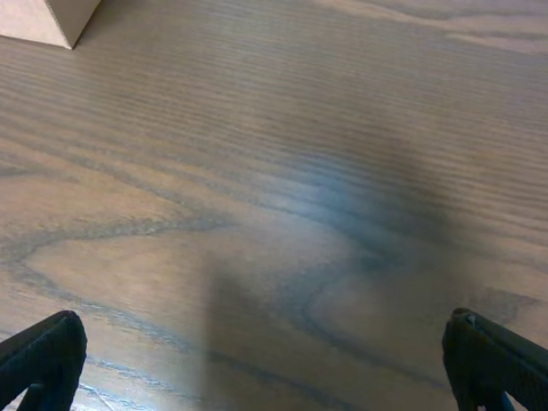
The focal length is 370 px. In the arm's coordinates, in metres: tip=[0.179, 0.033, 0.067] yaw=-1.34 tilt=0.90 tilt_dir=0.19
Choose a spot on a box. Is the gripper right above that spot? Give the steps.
Box: at (37, 21)
Going straight down, the gripper lands at: (252, 361)
Error right in the picture ≈ -0.133 m
Error up in the picture ≈ 0.185 m
Picture right, in the arm's axes = (cos(yaw), sin(yaw)) = (cos(-1.34), sin(-1.34)) = (0.229, -0.973)
Picture up, in the arm's axes = (-sin(yaw), cos(yaw)) = (0.973, 0.229)
Move = error right × picture right + error up × picture up = -0.133 × (0.229, -0.973) + 0.185 × (0.973, 0.229) = (0.150, 0.172) m
Goal = tip + move = (0.179, 0.033) + (0.150, 0.172) = (0.329, 0.205) m
Distance to move = √(0.150² + 0.172²) = 0.228 m
Lined up (within 0.02 m)? 0.228 ≥ 0.02, so no
